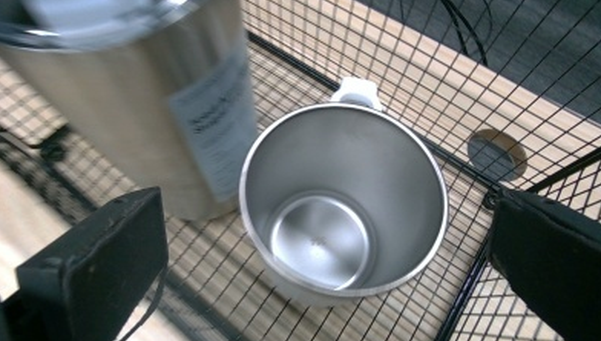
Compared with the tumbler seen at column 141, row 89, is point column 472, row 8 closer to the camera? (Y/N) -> N.
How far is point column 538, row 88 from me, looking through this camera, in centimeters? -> 111.5 cm.
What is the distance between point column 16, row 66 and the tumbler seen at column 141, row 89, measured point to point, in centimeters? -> 3.4 cm.
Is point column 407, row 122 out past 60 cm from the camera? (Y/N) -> N.
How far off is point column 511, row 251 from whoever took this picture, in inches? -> 3.1 in.
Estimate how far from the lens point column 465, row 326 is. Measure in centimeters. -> 22.1 cm.
